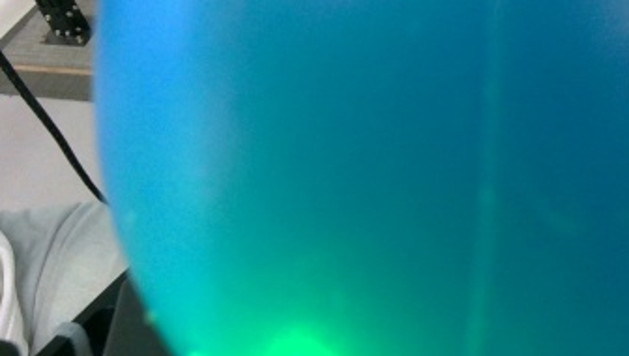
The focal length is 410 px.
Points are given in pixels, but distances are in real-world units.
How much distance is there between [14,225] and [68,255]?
6.4 centimetres

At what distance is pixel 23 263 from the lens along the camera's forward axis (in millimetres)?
372

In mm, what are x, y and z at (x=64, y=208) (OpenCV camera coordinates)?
(-273, 34, 446)

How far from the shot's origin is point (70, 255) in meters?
0.386

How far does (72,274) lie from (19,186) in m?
0.921

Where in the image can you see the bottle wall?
(414,160)

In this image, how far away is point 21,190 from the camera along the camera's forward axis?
3.572ft

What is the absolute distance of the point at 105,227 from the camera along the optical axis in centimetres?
42.2

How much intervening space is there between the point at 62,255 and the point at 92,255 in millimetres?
26

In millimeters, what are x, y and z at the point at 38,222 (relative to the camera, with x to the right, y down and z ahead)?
(-277, 44, 410)

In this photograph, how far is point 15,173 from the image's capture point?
1124 millimetres

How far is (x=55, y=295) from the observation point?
0.365 meters

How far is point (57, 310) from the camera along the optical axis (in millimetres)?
359

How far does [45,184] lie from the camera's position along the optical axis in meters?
1.096
